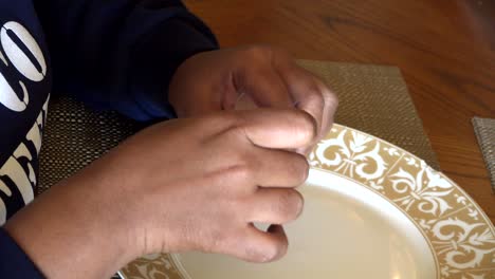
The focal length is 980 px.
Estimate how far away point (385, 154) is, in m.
0.713
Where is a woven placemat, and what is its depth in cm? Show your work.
Location: (355, 111)
Opposite edges: (44, 140), (409, 101)
Apparent size = sqrt((409 - 44)**2 + (140 - 101)**2) = 367 px
True size ~ 29.0 cm
Depth = focal length * true size / apparent size = 980 * 29.0 / 367 = 77.4 cm
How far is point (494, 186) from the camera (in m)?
0.738
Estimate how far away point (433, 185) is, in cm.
69.7
